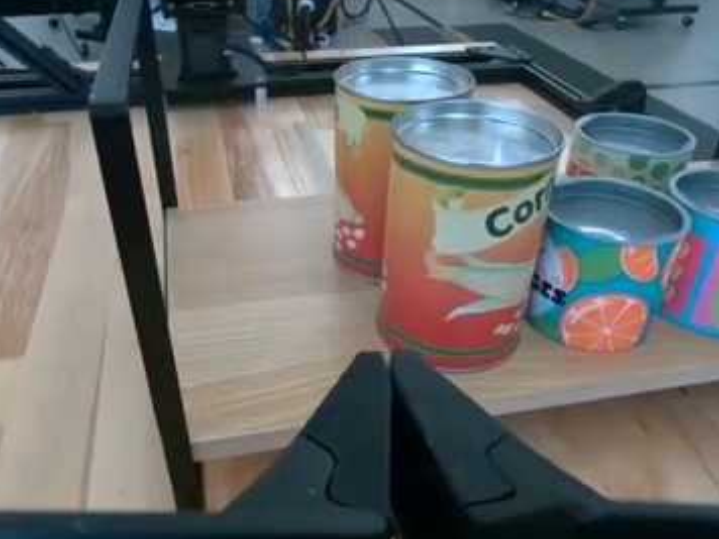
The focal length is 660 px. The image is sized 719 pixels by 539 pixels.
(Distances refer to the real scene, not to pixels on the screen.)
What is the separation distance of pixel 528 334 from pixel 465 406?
0.246 metres

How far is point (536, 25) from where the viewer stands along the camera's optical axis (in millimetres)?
4860

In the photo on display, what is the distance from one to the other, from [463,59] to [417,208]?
0.618 m

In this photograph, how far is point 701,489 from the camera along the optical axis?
0.303m

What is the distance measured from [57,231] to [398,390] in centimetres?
44.9

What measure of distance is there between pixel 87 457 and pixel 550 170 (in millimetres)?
240

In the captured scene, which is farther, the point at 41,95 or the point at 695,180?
the point at 41,95

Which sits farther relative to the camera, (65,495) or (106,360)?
(106,360)

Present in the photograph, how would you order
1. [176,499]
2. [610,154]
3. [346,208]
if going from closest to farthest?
1. [176,499]
2. [346,208]
3. [610,154]

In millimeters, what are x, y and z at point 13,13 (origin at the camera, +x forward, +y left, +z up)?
(1000, 551, 408)

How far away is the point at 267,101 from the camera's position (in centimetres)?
72.6

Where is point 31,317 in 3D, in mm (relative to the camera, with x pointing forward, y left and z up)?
(384, 199, -29)

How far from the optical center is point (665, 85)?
374.0 cm

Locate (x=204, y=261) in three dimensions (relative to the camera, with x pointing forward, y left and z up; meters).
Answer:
(0.361, 0.087, 0.004)

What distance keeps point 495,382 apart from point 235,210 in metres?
0.202

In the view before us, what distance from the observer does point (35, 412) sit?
31.9 centimetres

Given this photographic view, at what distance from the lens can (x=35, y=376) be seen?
1.120 feet

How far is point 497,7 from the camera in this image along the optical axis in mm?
5129

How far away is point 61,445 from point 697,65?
4.536m

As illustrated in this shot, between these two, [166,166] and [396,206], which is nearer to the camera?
[396,206]

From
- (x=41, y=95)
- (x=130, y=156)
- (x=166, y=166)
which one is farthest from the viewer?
(x=41, y=95)

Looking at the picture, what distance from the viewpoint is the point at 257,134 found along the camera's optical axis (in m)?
0.645

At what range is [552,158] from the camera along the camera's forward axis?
0.253 meters
